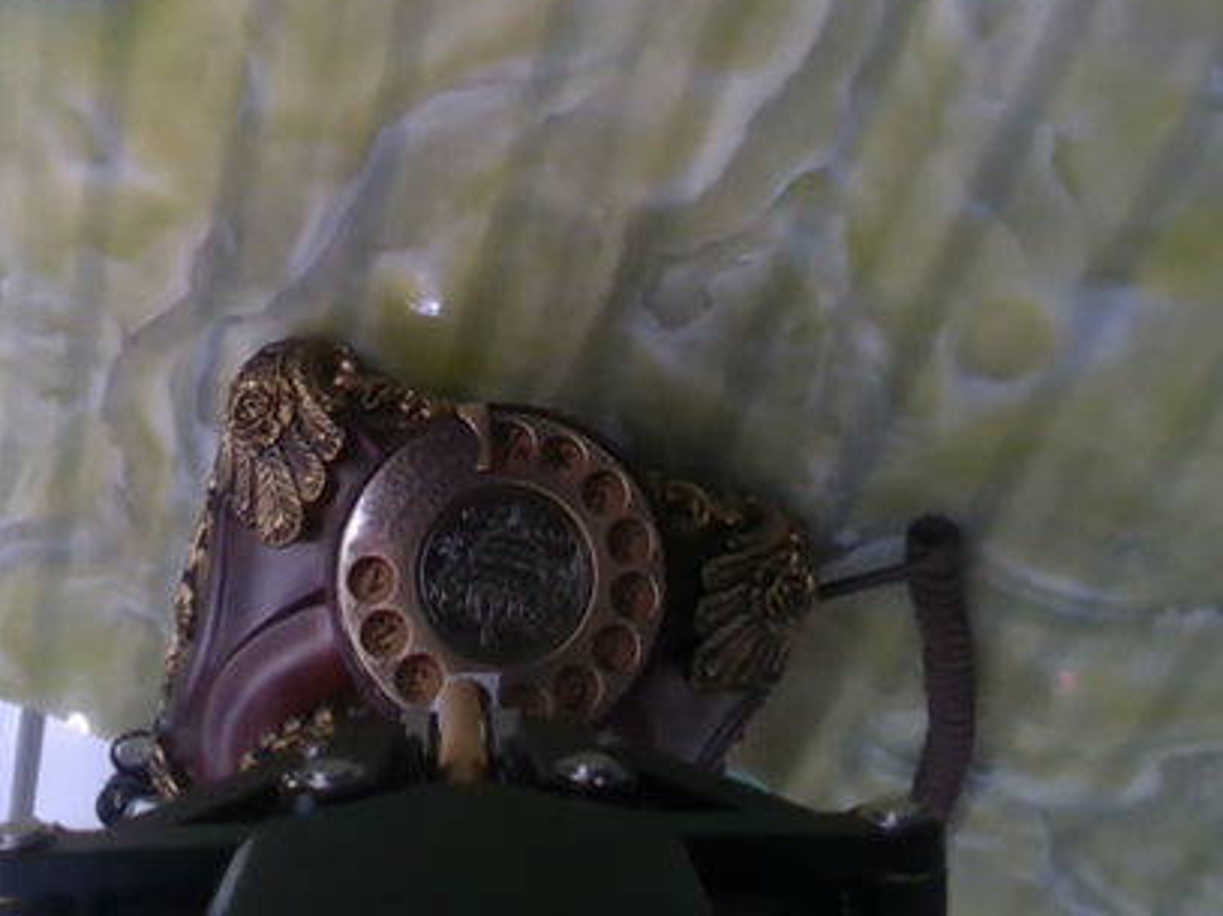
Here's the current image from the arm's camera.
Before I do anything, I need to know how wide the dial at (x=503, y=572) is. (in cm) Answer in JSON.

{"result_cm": 8.1}

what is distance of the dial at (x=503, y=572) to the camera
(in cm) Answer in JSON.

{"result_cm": 33.9}

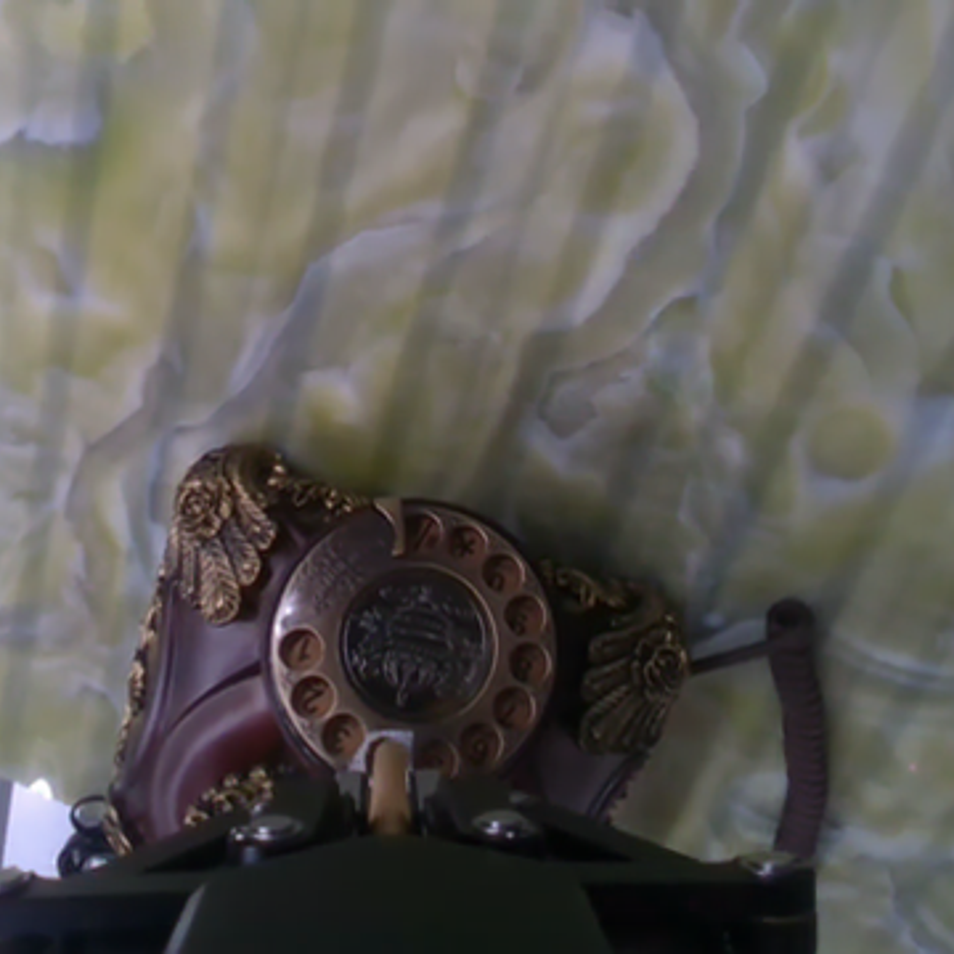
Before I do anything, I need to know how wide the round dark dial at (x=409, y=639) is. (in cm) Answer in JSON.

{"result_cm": 4.2}

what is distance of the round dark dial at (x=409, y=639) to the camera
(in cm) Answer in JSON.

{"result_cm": 34.4}

